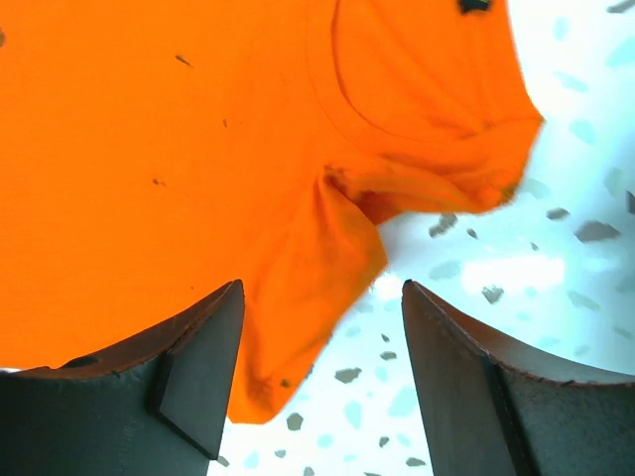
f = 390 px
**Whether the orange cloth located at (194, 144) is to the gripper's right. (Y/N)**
N

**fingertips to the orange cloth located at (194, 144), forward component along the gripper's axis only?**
129mm

